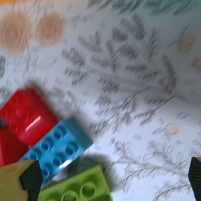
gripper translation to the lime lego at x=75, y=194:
1.2 in left, then 2.6 in down, then 1.4 in forward
